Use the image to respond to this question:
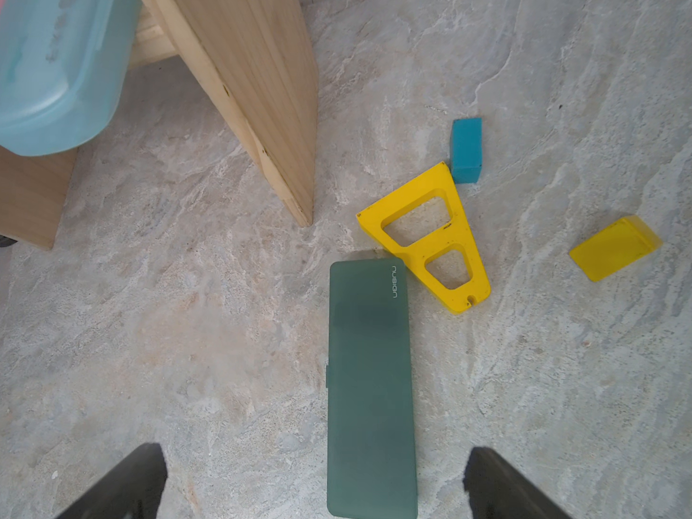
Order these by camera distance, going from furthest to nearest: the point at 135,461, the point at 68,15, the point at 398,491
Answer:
the point at 398,491, the point at 68,15, the point at 135,461

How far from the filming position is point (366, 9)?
16.53 inches

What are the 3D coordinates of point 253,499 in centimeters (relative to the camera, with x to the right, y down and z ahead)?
(-8.5, 20.5, 27.5)

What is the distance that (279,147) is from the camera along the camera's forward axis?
0.258 meters

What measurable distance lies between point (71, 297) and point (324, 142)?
377 mm

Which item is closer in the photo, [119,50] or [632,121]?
[119,50]

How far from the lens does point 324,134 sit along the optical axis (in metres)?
0.377

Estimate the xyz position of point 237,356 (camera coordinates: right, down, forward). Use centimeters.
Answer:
(-11.4, 9.5, 31.8)

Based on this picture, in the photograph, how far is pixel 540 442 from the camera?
25.5cm

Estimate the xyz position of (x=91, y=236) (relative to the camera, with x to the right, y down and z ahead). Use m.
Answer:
(-0.350, -0.029, 0.407)

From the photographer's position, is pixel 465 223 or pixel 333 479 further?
pixel 465 223

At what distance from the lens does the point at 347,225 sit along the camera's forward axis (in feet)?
1.110

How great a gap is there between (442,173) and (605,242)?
136mm

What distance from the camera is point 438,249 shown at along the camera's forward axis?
0.988ft

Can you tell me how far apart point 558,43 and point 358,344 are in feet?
1.123

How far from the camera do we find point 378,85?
382 millimetres

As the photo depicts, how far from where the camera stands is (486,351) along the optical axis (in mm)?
280

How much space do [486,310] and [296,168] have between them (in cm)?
20.7

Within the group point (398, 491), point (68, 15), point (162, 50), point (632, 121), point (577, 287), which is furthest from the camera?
point (632, 121)

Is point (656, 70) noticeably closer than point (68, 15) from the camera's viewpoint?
No

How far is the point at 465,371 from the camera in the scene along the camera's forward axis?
27.9 cm

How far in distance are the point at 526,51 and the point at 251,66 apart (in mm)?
295

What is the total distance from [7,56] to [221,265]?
0.238 metres
